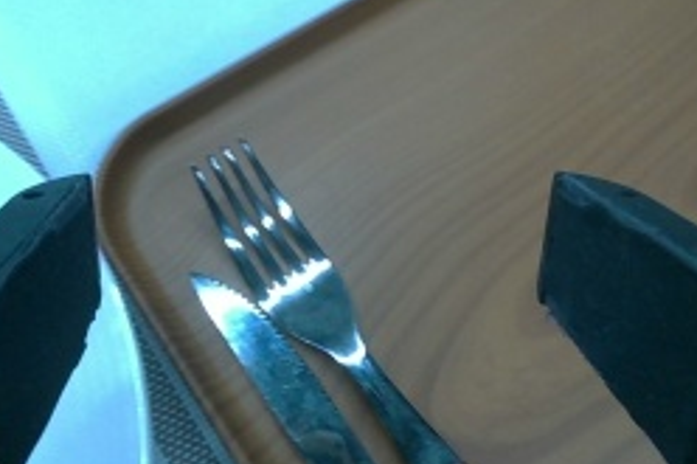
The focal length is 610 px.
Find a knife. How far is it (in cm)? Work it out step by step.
Pixel: (274, 369)
Edges: (270, 406), (314, 377)
Size in the image = √((314 − 270)² + (406 − 377)²) = 53 px
Actual size ≈ 1.4 cm
Distance from the camera = focal length × actual size / size in the image = 610 × 1.4 / 53 = 16.1 cm
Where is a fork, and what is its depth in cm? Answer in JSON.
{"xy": [296, 285], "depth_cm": 18.1}
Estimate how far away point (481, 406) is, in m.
0.168
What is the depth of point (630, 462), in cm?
16.3
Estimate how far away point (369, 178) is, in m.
0.199
